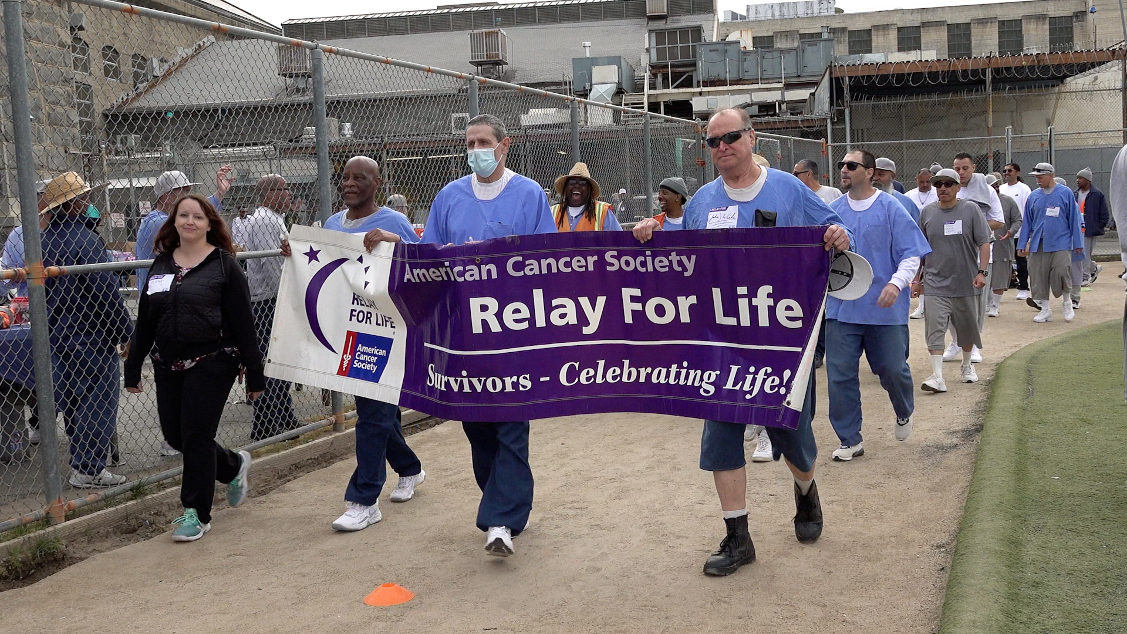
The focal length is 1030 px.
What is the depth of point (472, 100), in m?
8.57
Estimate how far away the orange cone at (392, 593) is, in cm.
453.1
